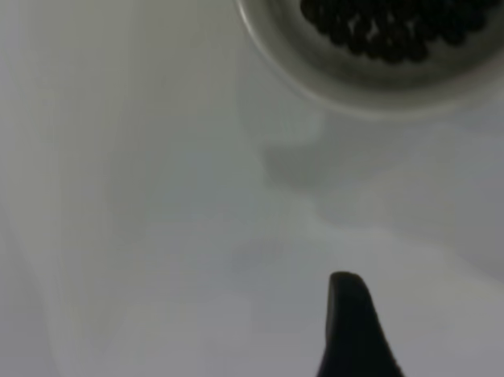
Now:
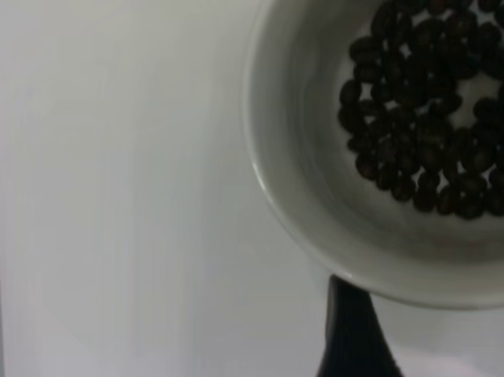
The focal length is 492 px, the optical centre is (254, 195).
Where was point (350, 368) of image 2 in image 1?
on the gripper
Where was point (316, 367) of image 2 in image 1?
on the gripper
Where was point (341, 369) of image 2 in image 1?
on the gripper
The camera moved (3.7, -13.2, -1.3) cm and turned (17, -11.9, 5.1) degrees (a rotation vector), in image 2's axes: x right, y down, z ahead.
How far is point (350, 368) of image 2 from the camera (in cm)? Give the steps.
Same point in image 1: it moves with the camera, so can't triangulate
Depth by eye ≈ 8.5 cm
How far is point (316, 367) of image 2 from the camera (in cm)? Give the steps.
Same point in image 1: it moves with the camera, so can't triangulate
Depth by eye ≈ 8.5 cm
